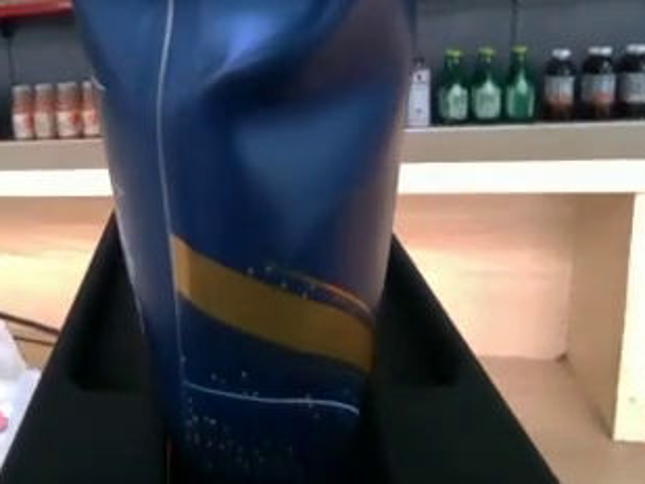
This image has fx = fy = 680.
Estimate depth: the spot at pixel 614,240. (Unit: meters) roughly 0.503 m
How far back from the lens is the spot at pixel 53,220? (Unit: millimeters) roughly 589 mm
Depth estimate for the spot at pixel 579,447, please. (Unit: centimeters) roughly 45.4 cm
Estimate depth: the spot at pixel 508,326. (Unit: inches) roughly 22.8 in
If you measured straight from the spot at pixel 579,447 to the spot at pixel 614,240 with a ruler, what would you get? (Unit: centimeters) roughly 14.1 cm
